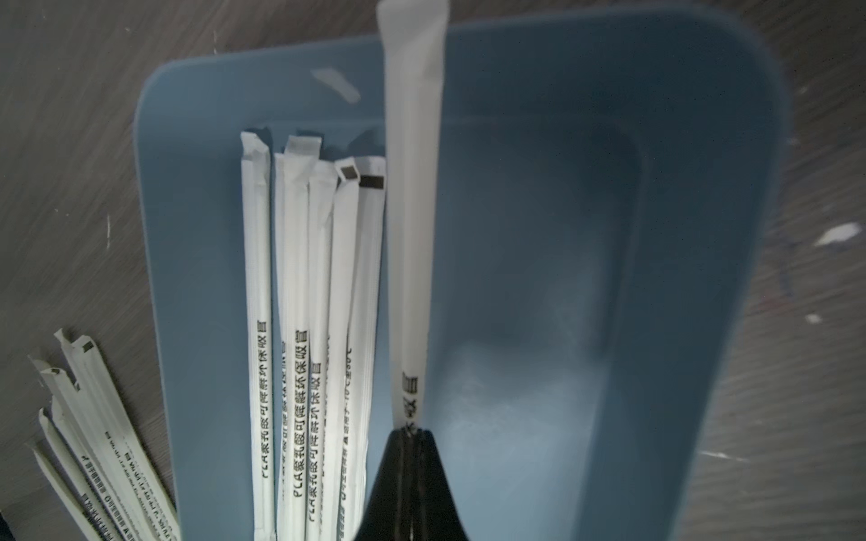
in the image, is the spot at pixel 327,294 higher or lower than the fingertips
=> higher
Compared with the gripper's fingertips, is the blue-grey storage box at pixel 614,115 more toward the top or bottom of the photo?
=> top
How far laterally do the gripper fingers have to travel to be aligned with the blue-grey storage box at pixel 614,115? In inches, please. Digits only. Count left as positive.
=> -2.2
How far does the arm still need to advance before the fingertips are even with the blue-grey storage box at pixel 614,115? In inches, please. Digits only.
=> 1.5
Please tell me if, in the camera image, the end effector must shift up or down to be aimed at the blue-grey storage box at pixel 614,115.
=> up
